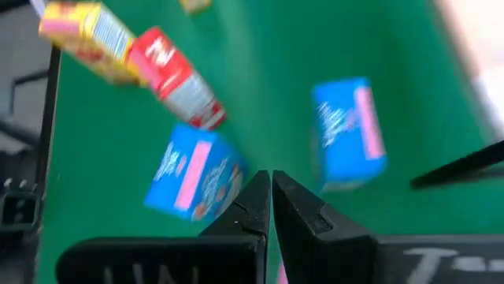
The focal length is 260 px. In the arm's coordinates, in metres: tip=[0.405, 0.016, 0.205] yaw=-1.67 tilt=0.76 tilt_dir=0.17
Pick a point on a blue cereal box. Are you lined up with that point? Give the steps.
Blue cereal box: pixel (198, 177)
Spot straight below the gripper: (303, 220)
Gap right in the image ≈ -0.072 m
Gap up in the image ≈ 0.024 m
Image right, in the arm's axes = (cos(yaw), sin(yaw)) = (cos(-1.67), sin(-1.67)) = (-0.099, -0.995)
Image up, in the arm's axes = (-sin(yaw), cos(yaw)) = (0.995, -0.099)
Move = gap right × image right + gap up × image up = -0.072 × (-0.099, -0.995) + 0.024 × (0.995, -0.099) = (0.031, 0.069) m
Target = tip + move = (0.405, 0.016) + (0.031, 0.069) = (0.436, 0.085) m
Length of the move = √(0.031² + 0.069²) = 0.076 m
Lined up (within 0.02 m)? 0.076 ≥ 0.02, so no
